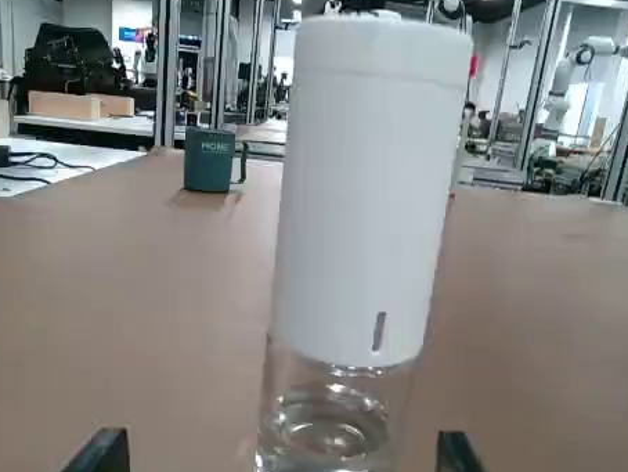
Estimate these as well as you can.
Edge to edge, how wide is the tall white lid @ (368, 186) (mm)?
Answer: ~57 mm
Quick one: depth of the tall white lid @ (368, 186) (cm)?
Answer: ~17.3 cm
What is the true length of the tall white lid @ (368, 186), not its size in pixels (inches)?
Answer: ~4.4 in
